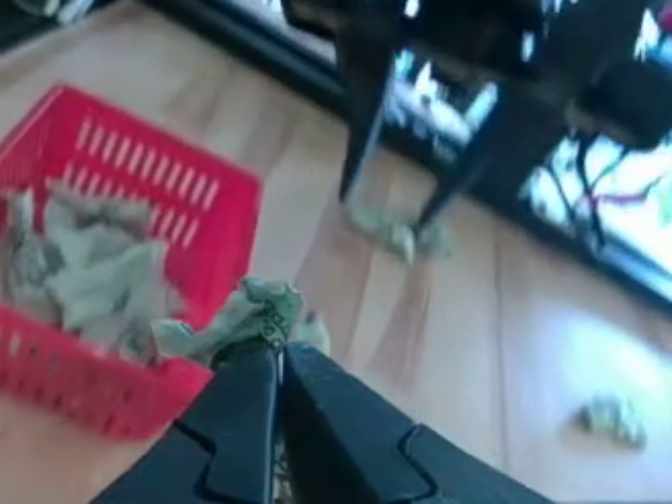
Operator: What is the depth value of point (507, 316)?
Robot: 19.3 inches
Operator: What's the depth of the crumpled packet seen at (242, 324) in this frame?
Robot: 4.2 inches
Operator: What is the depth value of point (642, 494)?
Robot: 16.4 inches
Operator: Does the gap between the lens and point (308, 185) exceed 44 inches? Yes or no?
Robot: no
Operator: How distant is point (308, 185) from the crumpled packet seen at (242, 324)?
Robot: 14.8 inches
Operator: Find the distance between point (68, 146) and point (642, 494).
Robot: 14.8 inches
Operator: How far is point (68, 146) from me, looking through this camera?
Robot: 12.4 inches
